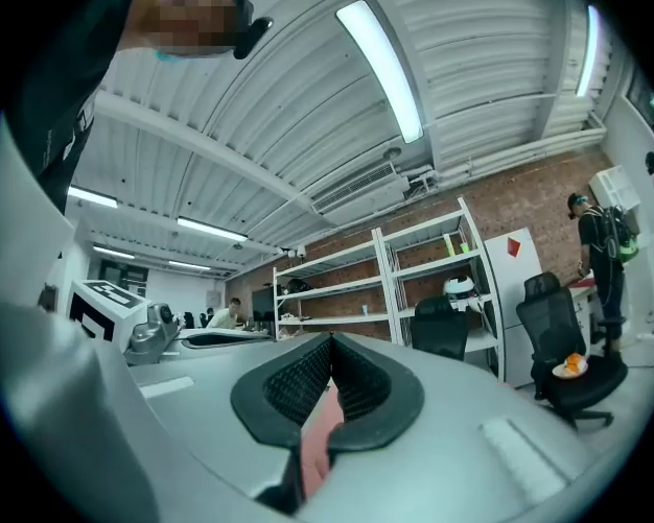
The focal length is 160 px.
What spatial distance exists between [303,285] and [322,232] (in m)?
1.110

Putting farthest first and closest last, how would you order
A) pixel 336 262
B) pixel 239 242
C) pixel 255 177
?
1. pixel 239 242
2. pixel 336 262
3. pixel 255 177

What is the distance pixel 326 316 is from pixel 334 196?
6.555 feet

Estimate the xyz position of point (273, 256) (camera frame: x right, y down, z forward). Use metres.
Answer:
(-1.412, -0.134, 4.054)

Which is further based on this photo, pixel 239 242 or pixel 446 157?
pixel 239 242

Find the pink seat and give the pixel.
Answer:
(316,436)

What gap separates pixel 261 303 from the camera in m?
3.379

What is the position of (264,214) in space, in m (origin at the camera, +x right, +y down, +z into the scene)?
(-1.141, -0.857, 2.737)

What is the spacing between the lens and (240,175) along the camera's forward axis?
1.819m

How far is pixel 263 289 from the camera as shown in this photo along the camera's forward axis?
3392mm

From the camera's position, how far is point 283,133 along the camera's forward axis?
1354mm

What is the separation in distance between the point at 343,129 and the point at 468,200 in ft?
6.291

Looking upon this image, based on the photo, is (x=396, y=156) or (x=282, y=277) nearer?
(x=396, y=156)

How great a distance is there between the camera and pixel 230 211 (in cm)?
249.4

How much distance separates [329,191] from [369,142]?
0.952m

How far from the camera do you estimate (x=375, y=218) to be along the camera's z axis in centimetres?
252.4

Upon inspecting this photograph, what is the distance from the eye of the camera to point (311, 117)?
122.4 cm

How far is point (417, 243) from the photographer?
2.001 metres
